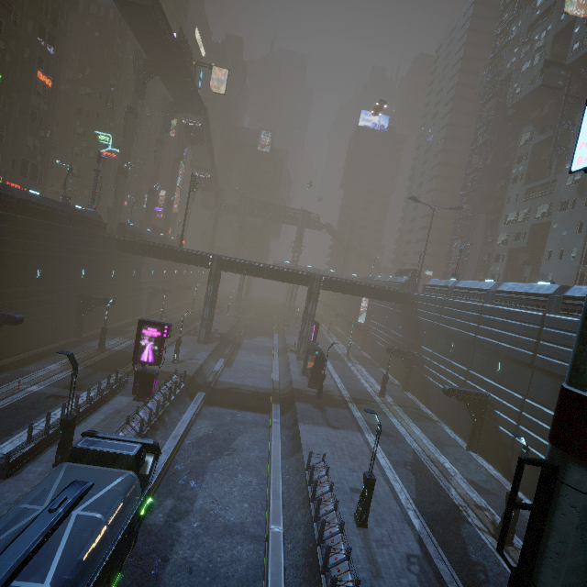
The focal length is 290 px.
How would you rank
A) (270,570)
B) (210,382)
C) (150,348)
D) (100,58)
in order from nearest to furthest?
(270,570)
(150,348)
(210,382)
(100,58)

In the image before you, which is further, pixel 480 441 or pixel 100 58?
pixel 100 58

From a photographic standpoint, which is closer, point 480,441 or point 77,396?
point 77,396

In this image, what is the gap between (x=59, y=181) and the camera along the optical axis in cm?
4531

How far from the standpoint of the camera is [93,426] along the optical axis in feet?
58.6

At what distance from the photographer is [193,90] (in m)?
49.2

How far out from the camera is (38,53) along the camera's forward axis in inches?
1281

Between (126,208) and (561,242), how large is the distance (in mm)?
70933

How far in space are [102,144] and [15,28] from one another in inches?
625

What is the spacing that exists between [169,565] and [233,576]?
2.63 metres

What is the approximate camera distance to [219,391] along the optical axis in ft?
93.9

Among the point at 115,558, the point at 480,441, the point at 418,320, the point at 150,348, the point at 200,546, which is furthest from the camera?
the point at 418,320

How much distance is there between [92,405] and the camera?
19.1 metres

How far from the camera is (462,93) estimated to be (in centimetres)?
6731

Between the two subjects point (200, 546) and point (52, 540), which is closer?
point (52, 540)

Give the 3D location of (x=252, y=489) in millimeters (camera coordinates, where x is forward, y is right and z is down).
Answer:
(16766, -2331, 11186)

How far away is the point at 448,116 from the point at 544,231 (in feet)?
141

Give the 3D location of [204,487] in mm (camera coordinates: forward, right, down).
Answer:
(16234, -4896, 10730)

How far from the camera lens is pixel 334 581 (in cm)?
1023

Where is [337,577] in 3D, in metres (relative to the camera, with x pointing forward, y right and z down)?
(10.23, 1.55, 9.89)

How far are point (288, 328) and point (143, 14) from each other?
2033 inches

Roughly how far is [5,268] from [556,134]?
58.6 meters

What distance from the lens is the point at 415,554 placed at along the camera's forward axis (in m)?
13.2
